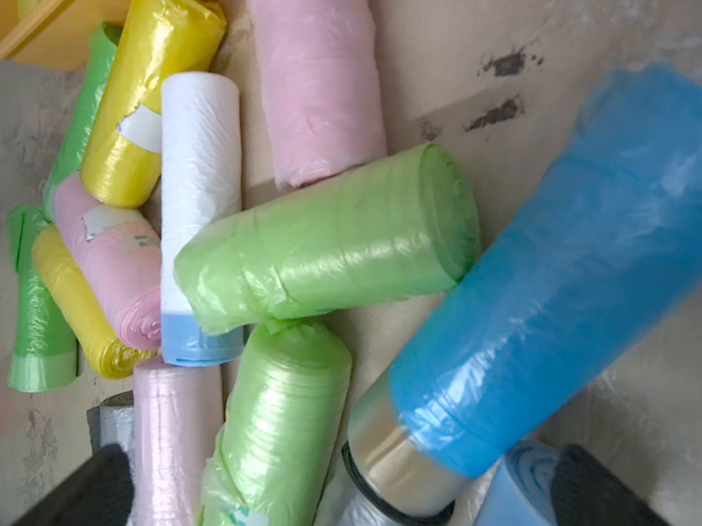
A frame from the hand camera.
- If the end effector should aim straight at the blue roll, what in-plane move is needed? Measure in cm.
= right 6.9 and up 2.6
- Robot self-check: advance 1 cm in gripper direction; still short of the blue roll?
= Yep.
